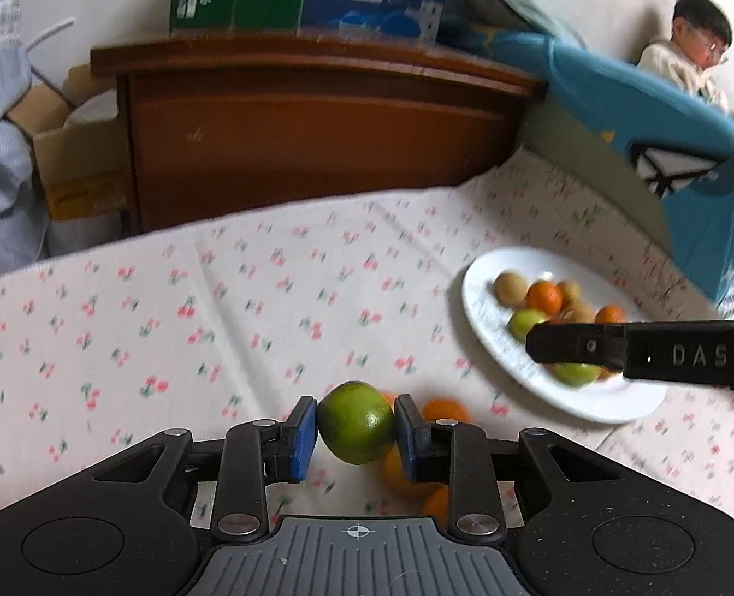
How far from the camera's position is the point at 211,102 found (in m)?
0.320

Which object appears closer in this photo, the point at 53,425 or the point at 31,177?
the point at 53,425

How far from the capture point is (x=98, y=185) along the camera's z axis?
431mm

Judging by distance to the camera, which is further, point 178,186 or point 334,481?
point 178,186

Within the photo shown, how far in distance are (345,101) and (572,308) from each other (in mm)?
283

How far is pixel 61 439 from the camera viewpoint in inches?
6.70

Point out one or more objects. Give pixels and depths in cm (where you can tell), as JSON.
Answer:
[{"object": "wooden headboard", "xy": [314, 132], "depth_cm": 38.2}, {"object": "plate", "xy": [479, 307], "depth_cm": 30.3}, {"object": "green citrus fruit", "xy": [356, 421], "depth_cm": 13.4}, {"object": "blue-backed chair", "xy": [647, 121], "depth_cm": 30.7}, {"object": "seated person", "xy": [685, 62]}]

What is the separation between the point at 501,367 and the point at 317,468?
0.492 ft

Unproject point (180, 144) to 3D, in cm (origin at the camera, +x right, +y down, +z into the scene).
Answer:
(-17.4, -14.4, 33.5)

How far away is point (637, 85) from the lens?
0.307 meters

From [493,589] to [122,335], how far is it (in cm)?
26.1

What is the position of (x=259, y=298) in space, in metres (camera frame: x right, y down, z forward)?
(-0.076, 0.000, 0.283)

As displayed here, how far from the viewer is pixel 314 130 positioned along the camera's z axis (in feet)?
1.245

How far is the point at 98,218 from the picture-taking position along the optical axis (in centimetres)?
45.7

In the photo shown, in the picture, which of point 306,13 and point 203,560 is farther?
point 306,13

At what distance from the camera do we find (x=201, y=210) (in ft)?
1.276

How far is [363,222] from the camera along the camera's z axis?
38.2 cm

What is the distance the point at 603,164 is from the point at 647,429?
0.900 feet
